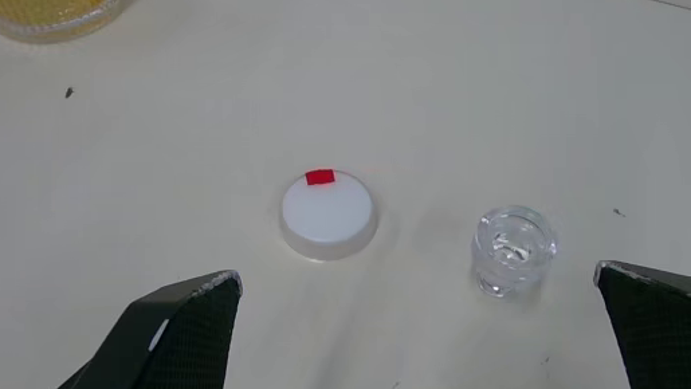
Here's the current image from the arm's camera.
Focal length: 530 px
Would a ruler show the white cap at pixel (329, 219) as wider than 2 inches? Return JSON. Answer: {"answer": false}
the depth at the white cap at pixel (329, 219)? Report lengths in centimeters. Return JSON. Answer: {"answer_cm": 20.5}
